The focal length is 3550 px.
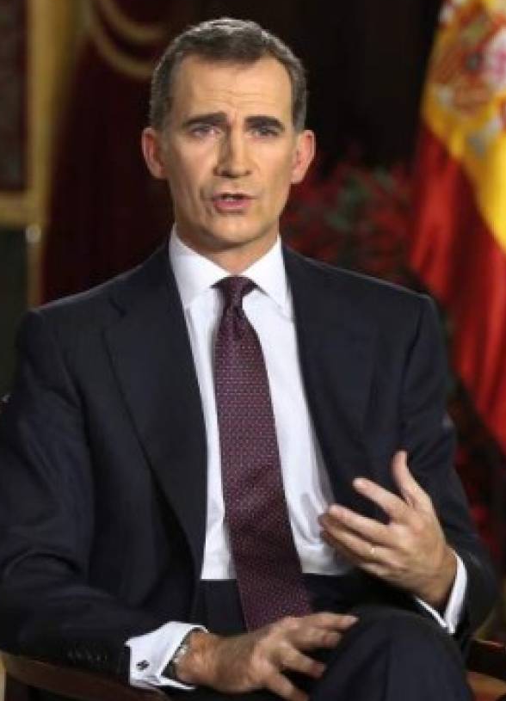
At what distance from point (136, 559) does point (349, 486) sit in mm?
357

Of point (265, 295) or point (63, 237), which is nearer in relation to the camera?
point (265, 295)

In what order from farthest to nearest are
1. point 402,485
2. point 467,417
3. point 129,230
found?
point 129,230, point 467,417, point 402,485

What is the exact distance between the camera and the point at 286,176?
5.57 meters

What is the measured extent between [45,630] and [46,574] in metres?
0.10

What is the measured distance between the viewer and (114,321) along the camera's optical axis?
5.56 meters

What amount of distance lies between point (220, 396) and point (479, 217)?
4447mm

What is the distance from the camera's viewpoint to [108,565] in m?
5.36

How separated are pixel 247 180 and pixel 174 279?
30 cm

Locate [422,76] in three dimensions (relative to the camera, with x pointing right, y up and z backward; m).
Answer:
(0.61, 0.98, -12.73)

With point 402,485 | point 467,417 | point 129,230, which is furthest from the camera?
point 129,230

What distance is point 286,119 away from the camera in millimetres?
5570

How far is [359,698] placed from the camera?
15.1 ft

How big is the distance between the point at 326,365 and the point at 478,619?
1.72 ft

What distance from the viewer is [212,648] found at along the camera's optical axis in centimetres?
488

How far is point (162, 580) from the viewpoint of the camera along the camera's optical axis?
5.32 meters

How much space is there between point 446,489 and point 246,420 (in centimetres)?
33

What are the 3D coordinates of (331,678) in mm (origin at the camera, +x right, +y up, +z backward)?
(103, -429, -4645)

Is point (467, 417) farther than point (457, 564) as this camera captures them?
Yes

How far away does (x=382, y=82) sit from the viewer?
1287cm

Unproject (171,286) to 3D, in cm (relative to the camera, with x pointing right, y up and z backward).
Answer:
(-13, 10, -566)

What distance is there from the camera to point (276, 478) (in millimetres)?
5453

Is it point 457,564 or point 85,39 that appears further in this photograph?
point 85,39
